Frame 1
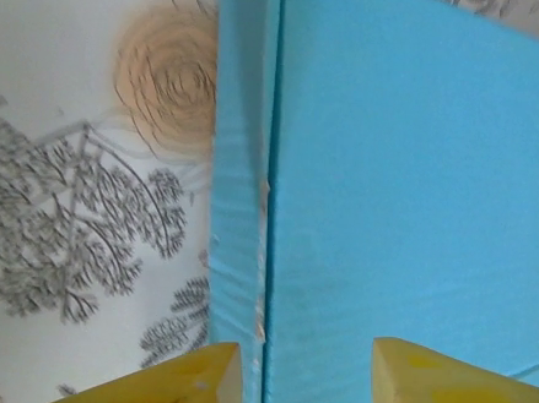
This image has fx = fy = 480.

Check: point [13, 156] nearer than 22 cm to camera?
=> Yes.
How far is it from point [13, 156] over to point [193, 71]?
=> 4.9 cm.
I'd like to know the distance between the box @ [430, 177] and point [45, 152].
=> 10.0 cm.
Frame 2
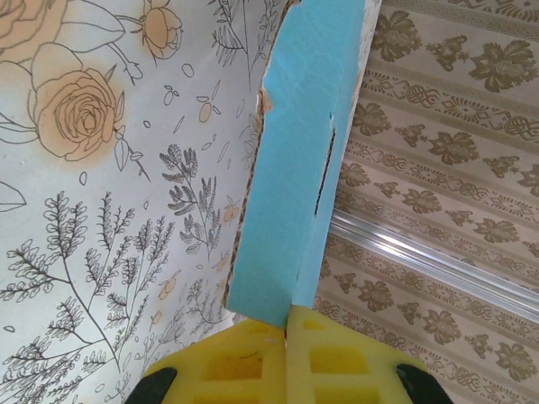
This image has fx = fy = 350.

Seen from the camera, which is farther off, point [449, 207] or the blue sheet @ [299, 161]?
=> Point [449, 207].
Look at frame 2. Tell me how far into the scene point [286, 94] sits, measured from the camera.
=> 8.8 cm.
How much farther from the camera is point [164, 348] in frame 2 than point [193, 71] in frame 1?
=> 9.7 cm.
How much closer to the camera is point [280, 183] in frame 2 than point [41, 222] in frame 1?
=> 2.6 cm.
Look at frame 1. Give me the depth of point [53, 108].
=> 11.3 cm.
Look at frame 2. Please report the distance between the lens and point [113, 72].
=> 10.5 cm.
